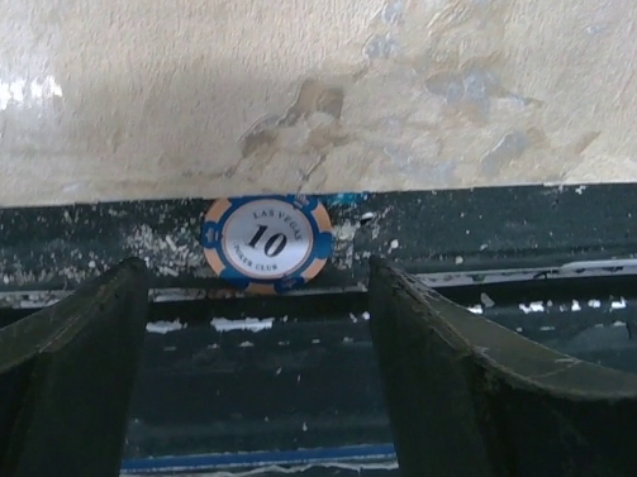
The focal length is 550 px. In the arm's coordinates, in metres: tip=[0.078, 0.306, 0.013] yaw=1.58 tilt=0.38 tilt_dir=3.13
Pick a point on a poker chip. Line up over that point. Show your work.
Poker chip: pixel (267, 233)
Going straight down, the gripper lands at: (257, 255)
Error right in the image ≈ 0.003 m
Error up in the image ≈ 0.007 m
Image right, in the arm's axes = (cos(yaw), sin(yaw)) = (cos(1.58), sin(1.58)) = (-0.009, 1.000)
Image up, in the arm's axes = (-sin(yaw), cos(yaw)) = (-1.000, -0.009)
Move = error right * image right + error up * image up = 0.003 * (-0.009, 1.000) + 0.007 * (-1.000, -0.009) = (-0.007, 0.003) m
New position = tip + move = (0.078, 0.306) + (-0.007, 0.003) = (0.071, 0.309) m
Length of the move = sqrt((-0.007)^2 + 0.003^2) = 0.008 m
Lined up to begin with (within 0.02 m)? 0.008 < 0.02, so yes
